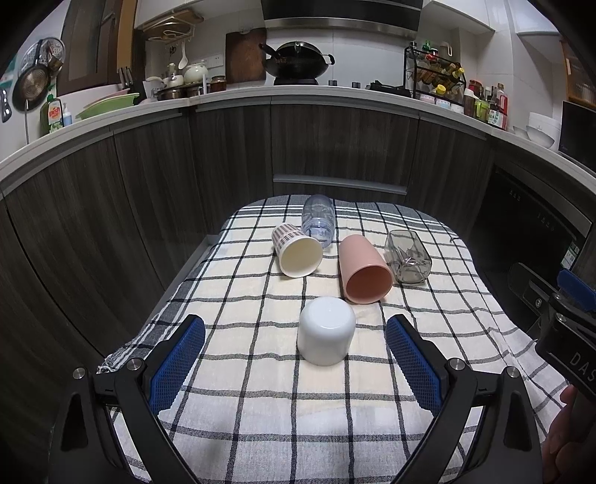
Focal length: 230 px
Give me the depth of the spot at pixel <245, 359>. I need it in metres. Looks like 0.259 metres.
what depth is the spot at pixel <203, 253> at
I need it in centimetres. I'd say 120.6 centimetres.
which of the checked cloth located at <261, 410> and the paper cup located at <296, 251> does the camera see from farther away Farther: the paper cup
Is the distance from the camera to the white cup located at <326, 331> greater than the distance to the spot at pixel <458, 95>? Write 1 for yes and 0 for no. 0
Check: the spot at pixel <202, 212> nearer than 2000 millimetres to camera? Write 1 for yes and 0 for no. 1
